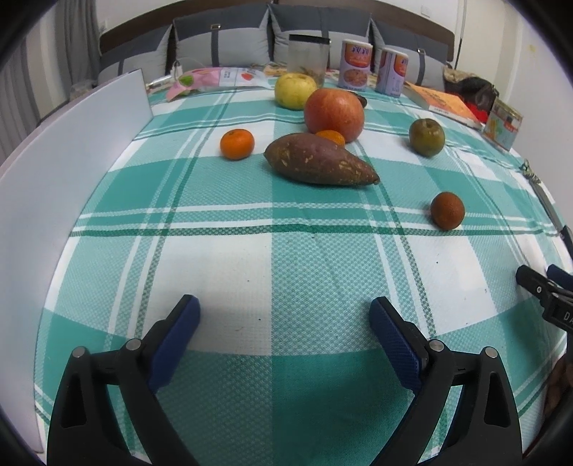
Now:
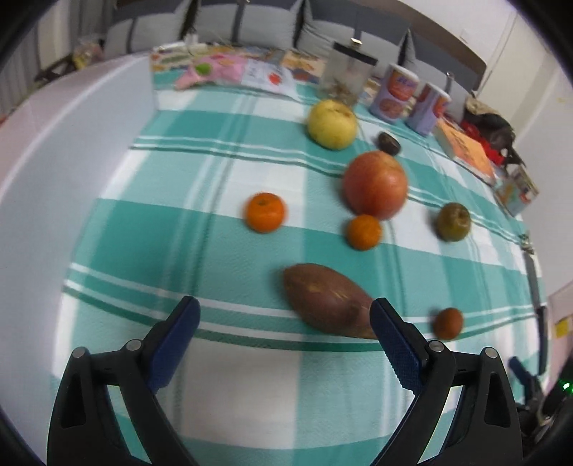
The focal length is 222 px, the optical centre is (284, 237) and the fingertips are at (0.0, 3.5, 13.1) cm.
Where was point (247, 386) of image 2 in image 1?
[216, 269]
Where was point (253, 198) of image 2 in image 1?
[225, 134]
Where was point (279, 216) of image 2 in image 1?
[247, 141]
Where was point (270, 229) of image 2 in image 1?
[242, 155]
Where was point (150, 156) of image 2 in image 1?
[148, 140]
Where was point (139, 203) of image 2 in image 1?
[138, 165]
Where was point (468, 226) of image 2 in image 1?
[441, 135]
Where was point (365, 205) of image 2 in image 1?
[324, 125]
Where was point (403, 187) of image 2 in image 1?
[353, 104]
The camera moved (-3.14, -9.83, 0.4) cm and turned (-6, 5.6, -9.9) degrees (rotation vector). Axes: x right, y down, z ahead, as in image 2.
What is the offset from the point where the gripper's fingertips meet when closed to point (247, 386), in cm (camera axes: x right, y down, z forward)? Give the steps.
In image 1: (216, 269)
Lens distortion: too large to triangulate
Depth by eye: about 12.0 cm
Right of the camera: about -2.4 cm
Down from the camera: about 9.7 cm
From the fingertips = (right, down, depth) - fingertips = (-2.4, 9.7, 12.0) - (0.0, 3.5, 13.1) = (-2.4, 6.2, -1.1) cm
Between the fingers? no
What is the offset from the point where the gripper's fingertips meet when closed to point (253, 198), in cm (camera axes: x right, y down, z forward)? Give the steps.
In image 1: (225, 134)
Lens distortion: too large to triangulate
Depth by eye: about 17.2 cm
Right of the camera = (x - centre x) * depth / focal length = (253 - 284) * 17.2 / 222 = -2.4 cm
Down from the camera = (y - centre y) * depth / focal length = (198 - 237) * 17.2 / 222 = -3.0 cm
From the fingertips = (right, down, depth) - fingertips = (-2.4, -3.0, 17.2) - (0.0, 3.5, 13.1) = (-2.4, -6.5, 4.1) cm
Between the fingers? no
